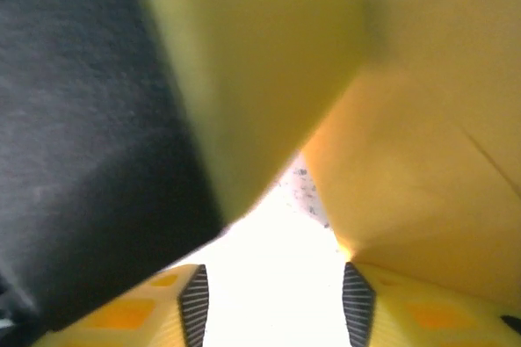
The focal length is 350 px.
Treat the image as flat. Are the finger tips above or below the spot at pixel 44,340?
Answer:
Above
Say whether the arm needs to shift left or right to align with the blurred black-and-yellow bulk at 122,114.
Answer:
Left!
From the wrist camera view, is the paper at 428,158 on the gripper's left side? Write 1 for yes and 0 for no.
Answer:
0
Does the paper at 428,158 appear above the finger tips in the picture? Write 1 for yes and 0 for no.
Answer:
1
